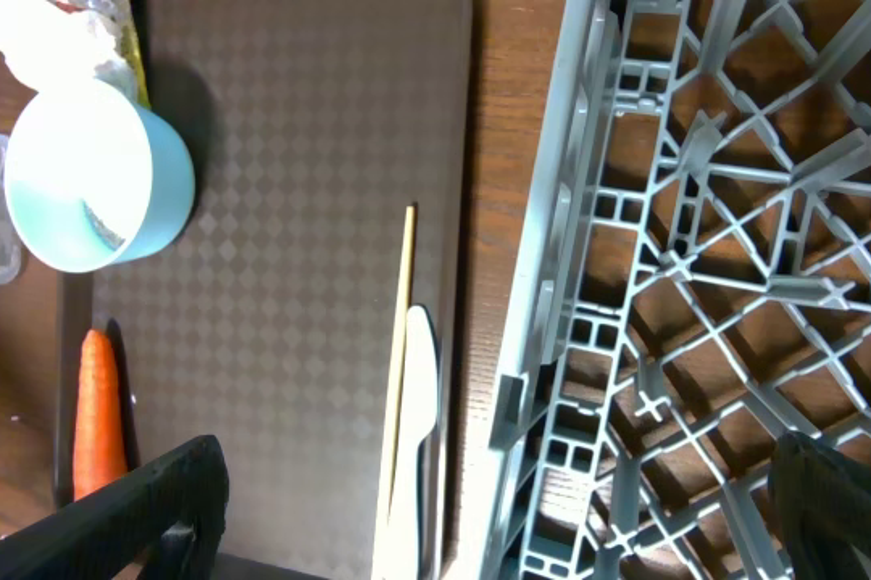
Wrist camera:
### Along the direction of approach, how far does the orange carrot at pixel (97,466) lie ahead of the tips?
19.6 cm.

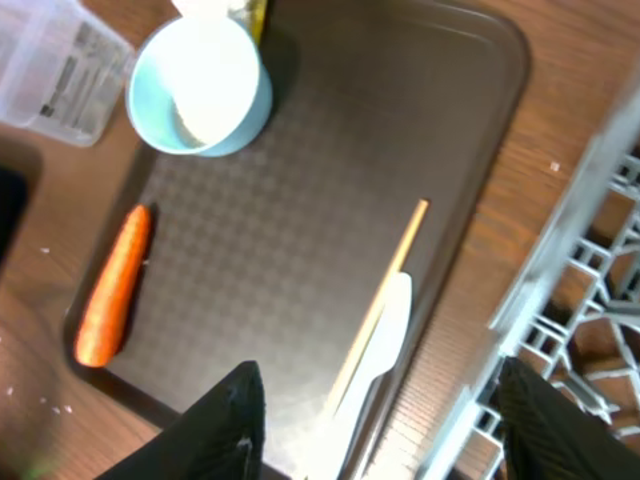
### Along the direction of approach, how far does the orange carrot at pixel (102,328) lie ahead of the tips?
22.2 cm.

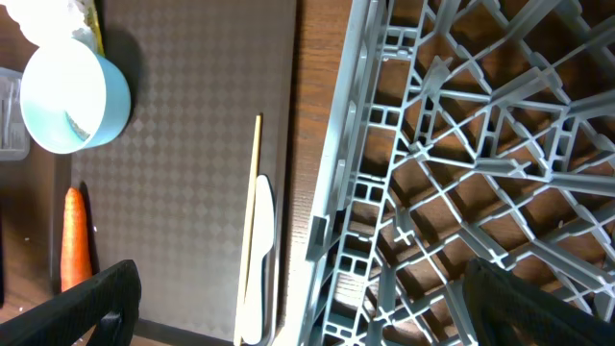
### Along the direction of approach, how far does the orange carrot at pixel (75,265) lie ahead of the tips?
20.7 cm.

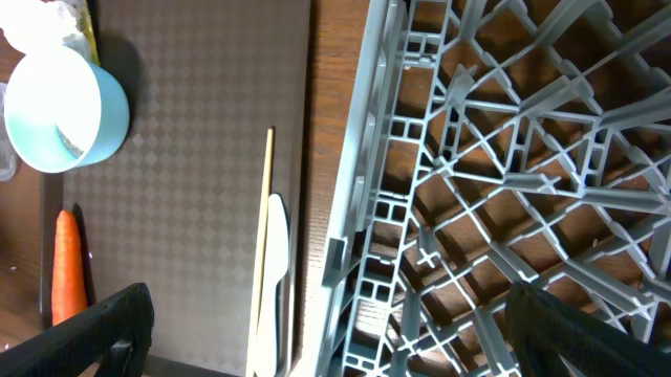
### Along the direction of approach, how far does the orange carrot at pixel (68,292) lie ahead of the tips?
20.1 cm.

